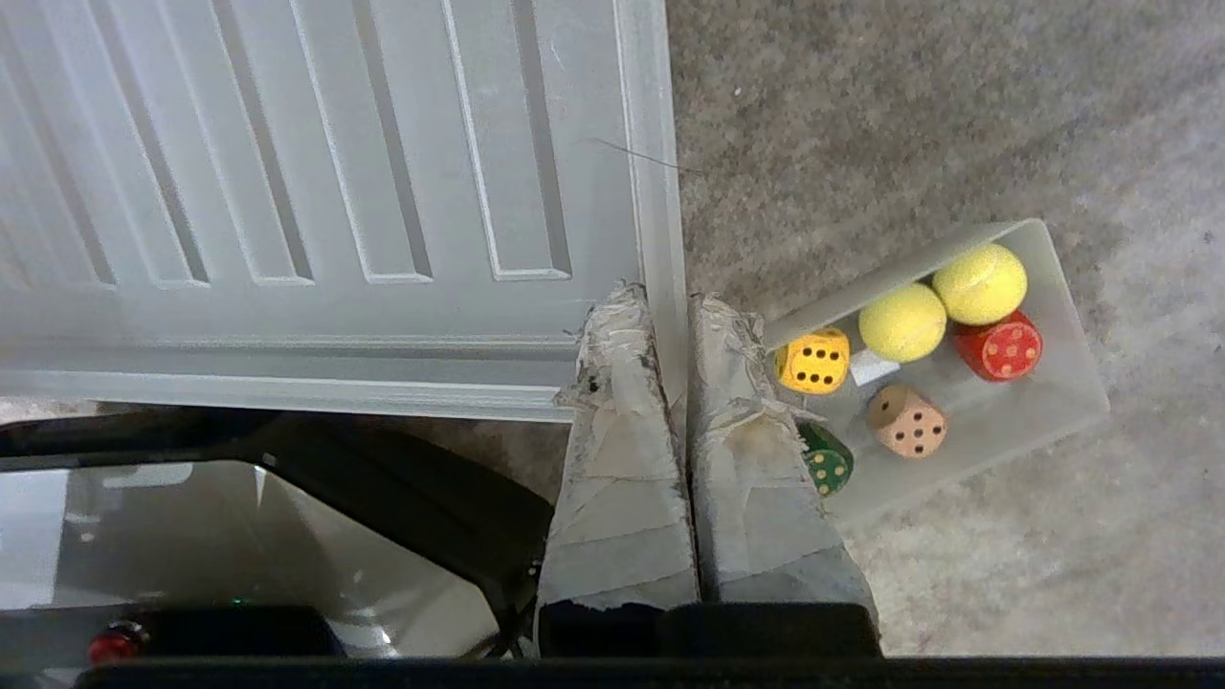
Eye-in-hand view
<question>If the red die at <1001, 345> had been mistakenly moved to exactly where the yellow die at <814, 360> is, which way would it need to go back in the image, right or left?</question>
<answer>right</answer>
<question>If the arm must stay on the far side of the red die at <1001, 345> from the yellow die at <814, 360>, which side of the red die at <1001, 345> should it be on, right or left?</question>
<answer>right</answer>
